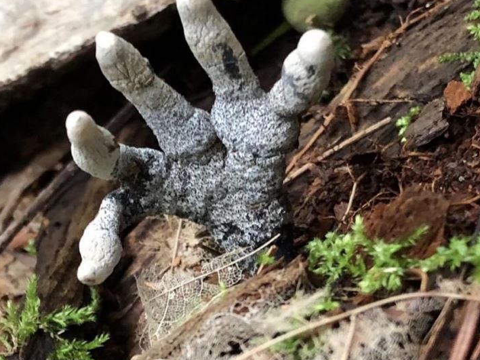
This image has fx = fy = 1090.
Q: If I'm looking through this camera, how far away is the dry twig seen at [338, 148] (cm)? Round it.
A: 21
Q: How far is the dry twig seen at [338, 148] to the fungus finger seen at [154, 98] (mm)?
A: 46
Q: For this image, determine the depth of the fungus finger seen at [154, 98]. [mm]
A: 180
